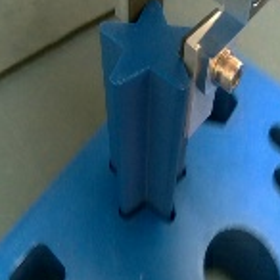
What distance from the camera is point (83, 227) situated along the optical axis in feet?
0.533

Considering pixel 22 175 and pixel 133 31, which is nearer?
pixel 133 31

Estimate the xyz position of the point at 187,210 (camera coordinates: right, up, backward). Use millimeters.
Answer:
(27, -30, -171)

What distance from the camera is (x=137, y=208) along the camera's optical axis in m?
0.167

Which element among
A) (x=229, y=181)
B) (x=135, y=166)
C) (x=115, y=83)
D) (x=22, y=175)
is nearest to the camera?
(x=115, y=83)

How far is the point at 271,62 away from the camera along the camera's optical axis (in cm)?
31.6

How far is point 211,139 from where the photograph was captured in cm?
19.7

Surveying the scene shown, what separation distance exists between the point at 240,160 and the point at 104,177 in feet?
0.283

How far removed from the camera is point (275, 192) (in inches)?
7.07

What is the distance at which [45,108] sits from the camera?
266 millimetres

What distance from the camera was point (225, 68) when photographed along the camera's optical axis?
0.358 feet

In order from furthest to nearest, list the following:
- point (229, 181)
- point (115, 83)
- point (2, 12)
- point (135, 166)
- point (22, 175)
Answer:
point (2, 12)
point (22, 175)
point (229, 181)
point (135, 166)
point (115, 83)

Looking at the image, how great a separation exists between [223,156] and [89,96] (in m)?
0.136

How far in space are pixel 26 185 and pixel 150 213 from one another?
111mm

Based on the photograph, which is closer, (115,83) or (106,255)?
(115,83)

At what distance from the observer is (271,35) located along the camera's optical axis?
338mm

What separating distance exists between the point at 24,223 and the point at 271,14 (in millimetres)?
329

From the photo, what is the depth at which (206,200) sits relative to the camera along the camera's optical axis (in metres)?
0.174

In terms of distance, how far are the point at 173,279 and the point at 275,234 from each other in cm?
6.2

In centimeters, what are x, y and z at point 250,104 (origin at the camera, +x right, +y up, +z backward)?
(7.9, 1.9, -21.4)

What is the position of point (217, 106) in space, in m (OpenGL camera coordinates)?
(0.061, 0.020, -0.237)

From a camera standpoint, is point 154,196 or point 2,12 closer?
point 154,196

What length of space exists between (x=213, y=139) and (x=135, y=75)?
98 millimetres
